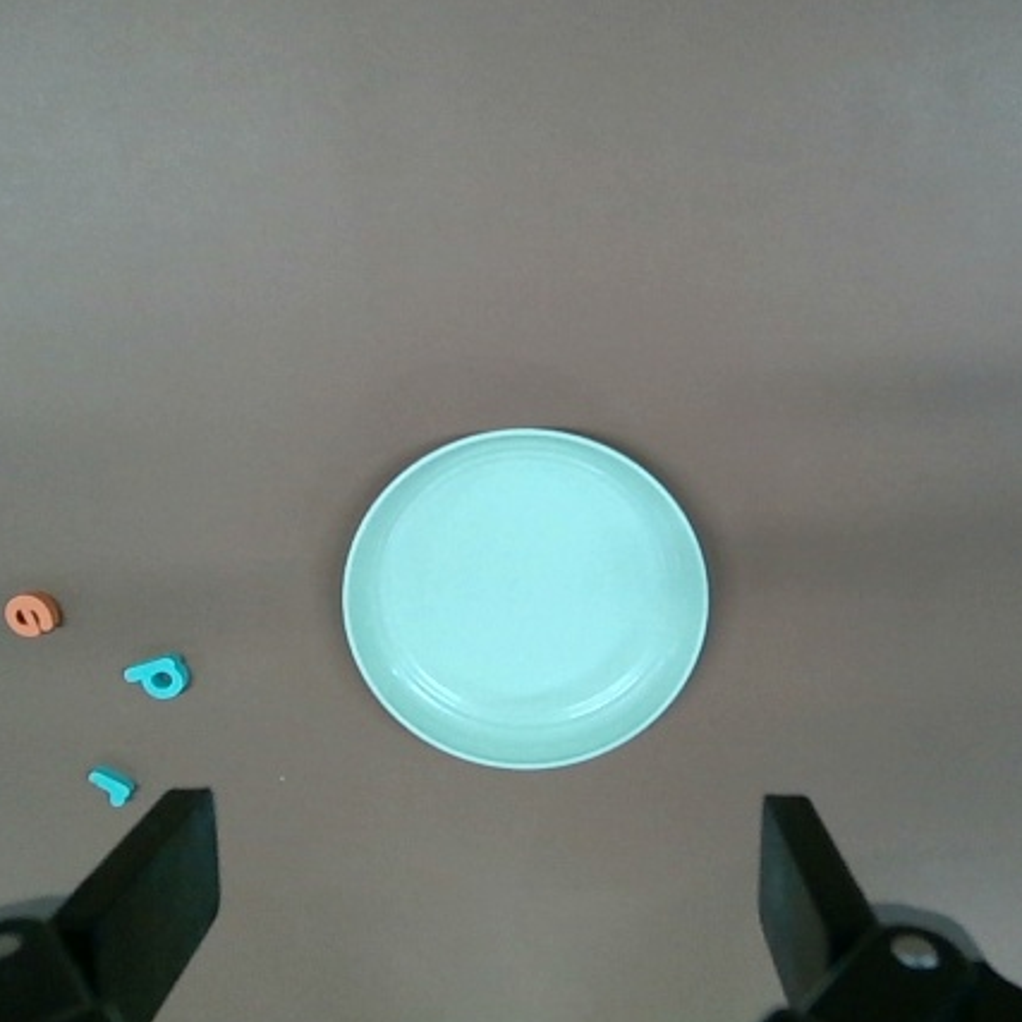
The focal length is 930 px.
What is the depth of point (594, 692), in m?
0.535
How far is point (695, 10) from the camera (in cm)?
44.9
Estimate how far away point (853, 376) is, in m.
0.496
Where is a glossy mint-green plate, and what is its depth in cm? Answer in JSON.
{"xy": [522, 570], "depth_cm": 52.0}
